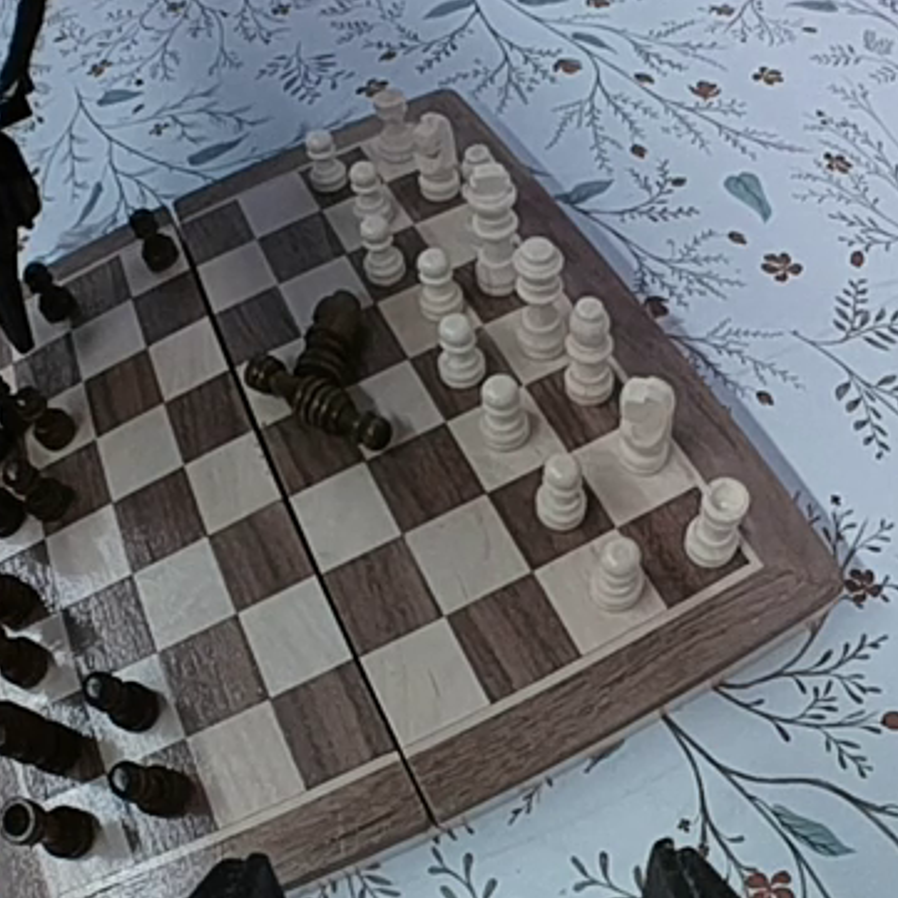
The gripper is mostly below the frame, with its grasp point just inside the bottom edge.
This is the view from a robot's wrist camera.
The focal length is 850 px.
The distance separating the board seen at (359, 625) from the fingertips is 6 inches.
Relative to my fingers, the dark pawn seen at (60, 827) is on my left.
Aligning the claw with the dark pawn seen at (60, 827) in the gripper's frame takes 4 inches left and 4 inches down.
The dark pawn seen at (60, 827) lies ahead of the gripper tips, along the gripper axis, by 3 inches.
